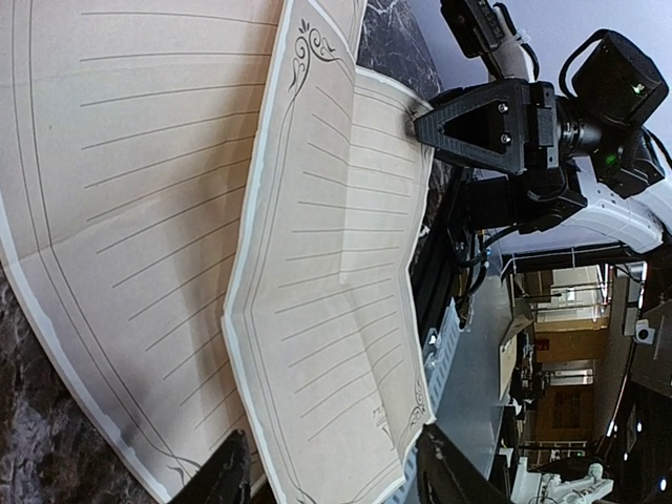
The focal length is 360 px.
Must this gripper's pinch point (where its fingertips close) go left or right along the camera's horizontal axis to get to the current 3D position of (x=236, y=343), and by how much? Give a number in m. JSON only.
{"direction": "left", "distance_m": 0.036}

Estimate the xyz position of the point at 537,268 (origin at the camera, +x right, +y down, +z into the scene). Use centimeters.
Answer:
(42.9, 3.0, 65.2)

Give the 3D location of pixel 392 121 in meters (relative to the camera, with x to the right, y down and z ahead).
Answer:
(0.040, -0.082, 0.211)

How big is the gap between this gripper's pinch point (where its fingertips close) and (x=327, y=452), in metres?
0.073

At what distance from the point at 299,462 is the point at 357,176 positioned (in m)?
0.152

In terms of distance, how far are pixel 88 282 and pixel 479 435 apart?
0.537m

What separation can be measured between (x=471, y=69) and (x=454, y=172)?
8.52 inches

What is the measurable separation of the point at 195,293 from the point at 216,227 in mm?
28

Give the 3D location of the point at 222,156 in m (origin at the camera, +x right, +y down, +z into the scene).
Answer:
(-0.042, -0.039, 0.137)

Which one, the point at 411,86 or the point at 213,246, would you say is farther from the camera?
the point at 411,86

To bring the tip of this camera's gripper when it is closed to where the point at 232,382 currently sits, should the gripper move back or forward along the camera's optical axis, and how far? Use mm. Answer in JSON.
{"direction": "forward", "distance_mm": 43}

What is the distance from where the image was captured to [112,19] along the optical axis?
0.071m

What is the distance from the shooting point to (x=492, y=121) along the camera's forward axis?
214 millimetres

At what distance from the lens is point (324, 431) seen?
15.7 cm

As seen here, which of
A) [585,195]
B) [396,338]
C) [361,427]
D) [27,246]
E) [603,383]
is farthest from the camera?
[603,383]

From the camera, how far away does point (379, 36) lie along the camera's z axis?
0.307m

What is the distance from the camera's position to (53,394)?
0.259ft

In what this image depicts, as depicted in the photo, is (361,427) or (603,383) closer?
(361,427)

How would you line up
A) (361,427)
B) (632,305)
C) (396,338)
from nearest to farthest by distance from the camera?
(361,427)
(396,338)
(632,305)

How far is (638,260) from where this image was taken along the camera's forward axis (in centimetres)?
51.0

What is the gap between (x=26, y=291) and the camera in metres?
0.077

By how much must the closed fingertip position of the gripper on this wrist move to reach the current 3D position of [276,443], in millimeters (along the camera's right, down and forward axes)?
(-23, 24, 41)

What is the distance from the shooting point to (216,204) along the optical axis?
13.9cm

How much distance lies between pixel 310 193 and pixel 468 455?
433 millimetres

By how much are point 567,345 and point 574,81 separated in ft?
17.429

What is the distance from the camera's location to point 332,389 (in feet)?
0.557

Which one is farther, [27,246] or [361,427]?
[361,427]
